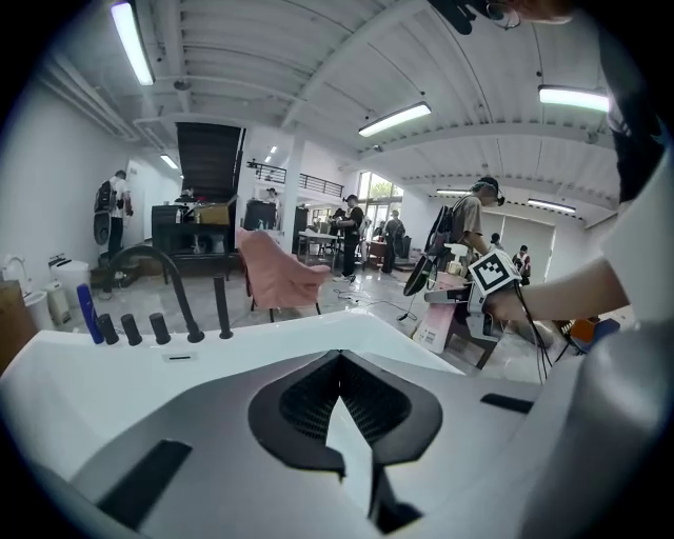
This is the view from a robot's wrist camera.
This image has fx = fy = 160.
Check whether the distance from the camera to point 282,293 is below 2 ft. (Y/N)
N
If you measured from the camera, how much farther would point 459,166 be than point 266,291? I need it in feet.
Depth difference is 5.1 ft.
Say which is more distant from the camera: point 190,252 or point 284,137.
The more distant is point 284,137.
